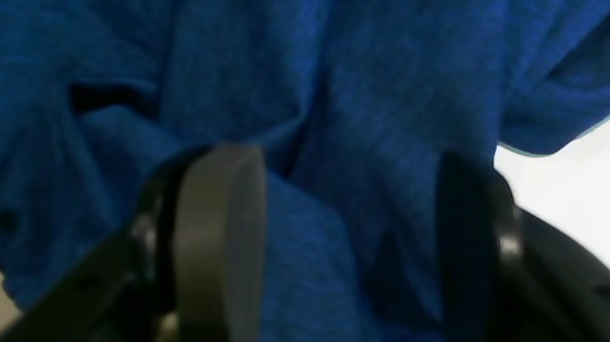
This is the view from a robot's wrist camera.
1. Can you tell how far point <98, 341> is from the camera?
7.4 centimetres
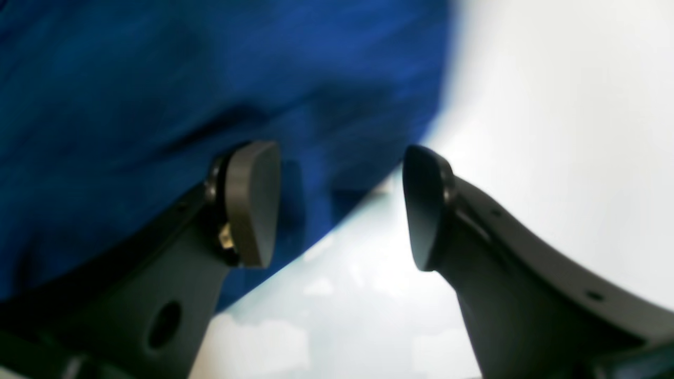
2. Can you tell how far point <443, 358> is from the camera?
17.9 centimetres
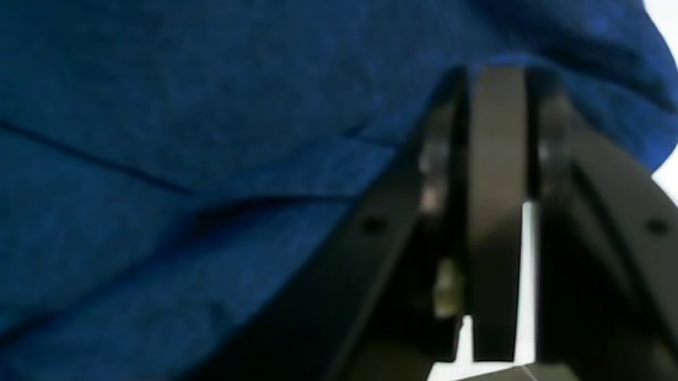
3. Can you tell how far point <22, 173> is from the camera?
20.2 centimetres
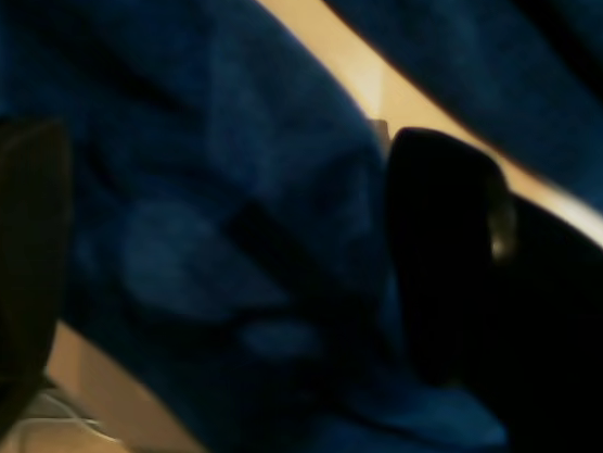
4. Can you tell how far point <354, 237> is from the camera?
12.4 centimetres
